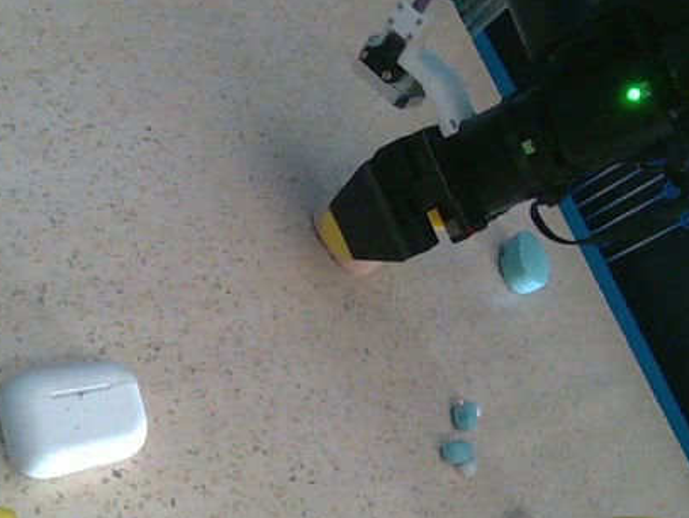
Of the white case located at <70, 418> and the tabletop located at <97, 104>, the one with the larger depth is the tabletop.
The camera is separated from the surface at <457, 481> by 42.2 centimeters.
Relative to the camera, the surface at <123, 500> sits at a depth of 27.4 centimeters.
